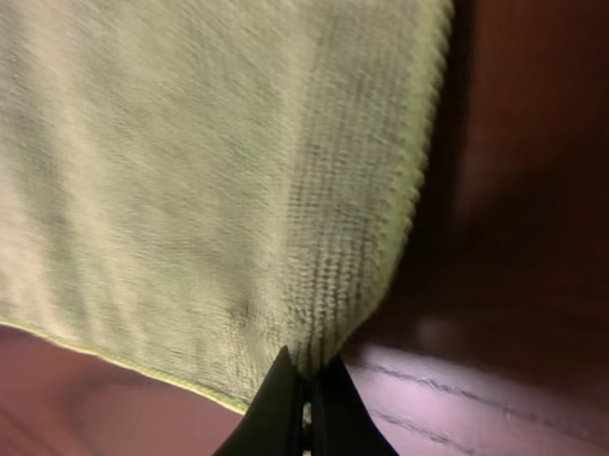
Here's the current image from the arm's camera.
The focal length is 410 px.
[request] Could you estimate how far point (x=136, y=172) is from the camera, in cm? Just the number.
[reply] 12.4
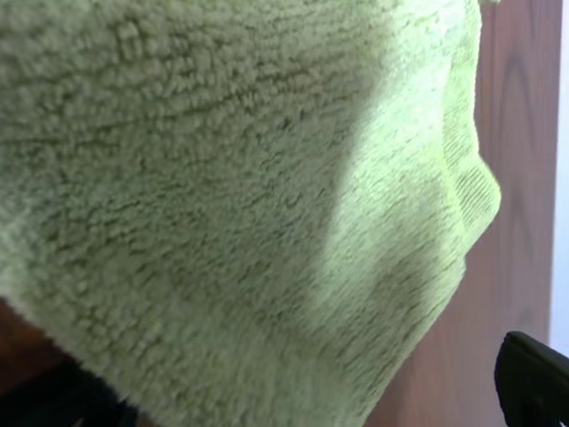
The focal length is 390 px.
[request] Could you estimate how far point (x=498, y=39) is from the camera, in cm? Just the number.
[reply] 19.7
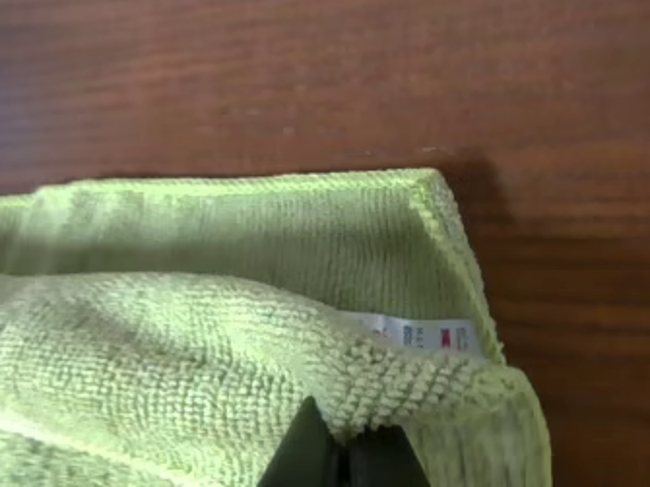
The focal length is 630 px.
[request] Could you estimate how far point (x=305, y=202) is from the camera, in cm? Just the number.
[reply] 16.9
